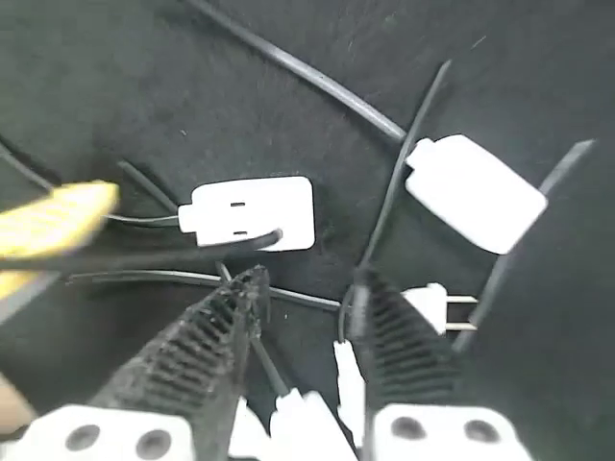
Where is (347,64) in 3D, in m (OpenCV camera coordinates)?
(0.020, -0.071, 0.195)

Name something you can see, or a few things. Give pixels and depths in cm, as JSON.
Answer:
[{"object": "white outlet socket", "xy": [255, 212], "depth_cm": 18.1}, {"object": "loose two-prong plug", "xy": [434, 305], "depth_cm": 19.9}]

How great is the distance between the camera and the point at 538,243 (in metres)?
0.21

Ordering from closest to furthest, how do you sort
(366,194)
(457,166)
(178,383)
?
(178,383), (457,166), (366,194)

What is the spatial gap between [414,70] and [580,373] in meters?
0.17

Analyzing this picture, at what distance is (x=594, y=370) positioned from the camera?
21.7 centimetres

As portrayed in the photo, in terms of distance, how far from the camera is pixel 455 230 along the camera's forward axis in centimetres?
20.6

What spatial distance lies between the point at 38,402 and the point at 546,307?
251mm

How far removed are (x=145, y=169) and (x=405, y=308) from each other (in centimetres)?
14.2

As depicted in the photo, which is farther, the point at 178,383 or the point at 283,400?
the point at 283,400

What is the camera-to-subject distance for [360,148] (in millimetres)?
200

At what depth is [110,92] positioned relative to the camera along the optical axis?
0.20 metres

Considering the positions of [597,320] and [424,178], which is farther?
[597,320]

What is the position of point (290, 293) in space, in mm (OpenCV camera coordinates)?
(-5, 33, 207)

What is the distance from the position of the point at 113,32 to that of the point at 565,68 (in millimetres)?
202

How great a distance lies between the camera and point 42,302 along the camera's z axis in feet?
0.68

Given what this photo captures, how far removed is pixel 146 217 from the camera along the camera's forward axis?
0.666 ft

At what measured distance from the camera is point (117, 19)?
0.628 feet
